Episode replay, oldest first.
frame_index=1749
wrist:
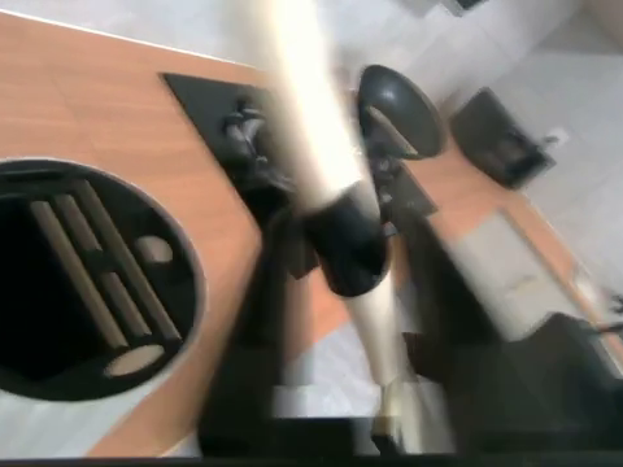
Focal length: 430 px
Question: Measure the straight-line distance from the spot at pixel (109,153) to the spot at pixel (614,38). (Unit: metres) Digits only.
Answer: 1.79

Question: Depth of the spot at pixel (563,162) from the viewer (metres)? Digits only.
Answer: 1.71

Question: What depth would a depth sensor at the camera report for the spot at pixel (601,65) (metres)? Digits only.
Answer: 1.57

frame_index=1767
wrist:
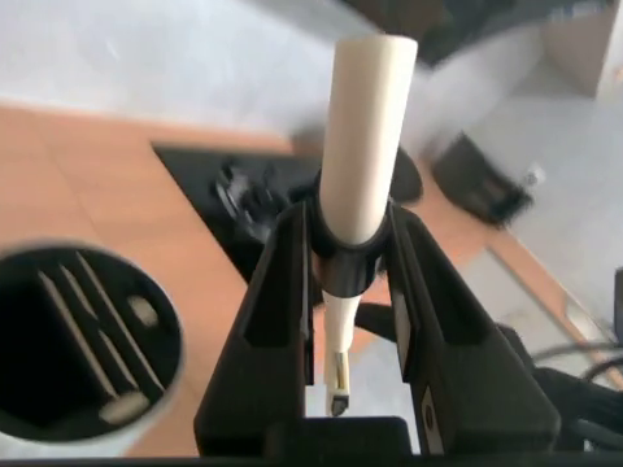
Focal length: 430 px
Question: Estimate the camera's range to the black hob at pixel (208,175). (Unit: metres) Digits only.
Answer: 0.83

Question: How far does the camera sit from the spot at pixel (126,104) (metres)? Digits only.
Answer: 0.79

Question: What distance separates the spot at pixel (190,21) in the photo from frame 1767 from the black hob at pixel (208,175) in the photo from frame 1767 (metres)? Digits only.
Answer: 0.27

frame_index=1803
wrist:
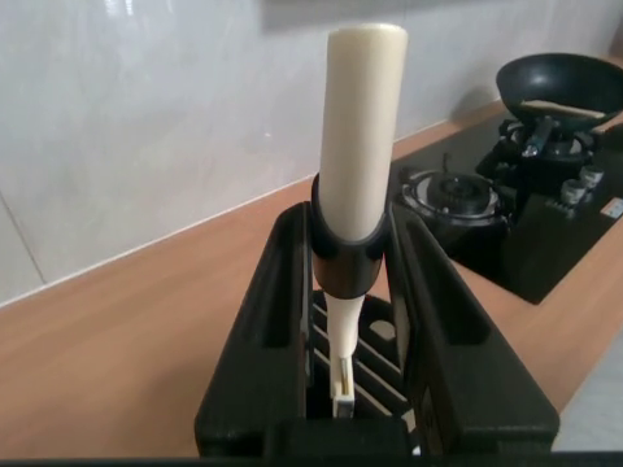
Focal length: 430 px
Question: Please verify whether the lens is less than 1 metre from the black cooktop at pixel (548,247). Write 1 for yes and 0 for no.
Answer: 1

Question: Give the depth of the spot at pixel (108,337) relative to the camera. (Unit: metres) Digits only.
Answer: 0.55

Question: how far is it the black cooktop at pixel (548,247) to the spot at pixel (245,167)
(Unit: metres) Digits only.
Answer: 0.55

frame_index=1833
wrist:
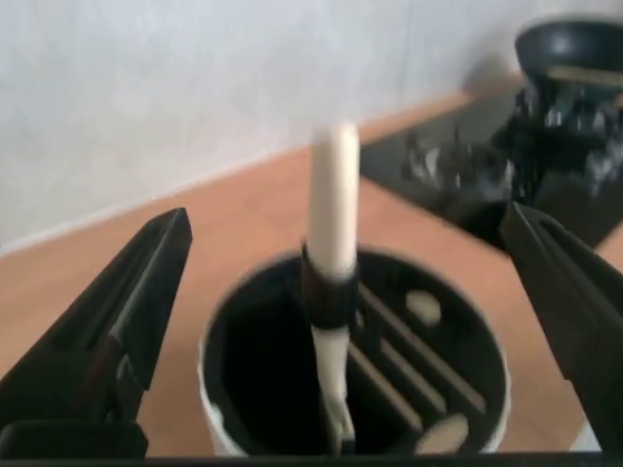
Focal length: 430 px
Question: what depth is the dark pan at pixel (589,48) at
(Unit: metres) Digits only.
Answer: 0.90

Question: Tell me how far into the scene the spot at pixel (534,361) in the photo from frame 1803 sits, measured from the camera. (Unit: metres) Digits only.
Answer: 0.51

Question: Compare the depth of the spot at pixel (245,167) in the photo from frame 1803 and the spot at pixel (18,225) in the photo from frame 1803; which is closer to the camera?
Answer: spot at pixel (18,225) in the photo from frame 1803

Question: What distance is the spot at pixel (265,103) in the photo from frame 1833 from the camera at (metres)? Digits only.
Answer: 0.74

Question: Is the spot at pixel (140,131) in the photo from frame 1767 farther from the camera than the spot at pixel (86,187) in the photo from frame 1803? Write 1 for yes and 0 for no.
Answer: 1

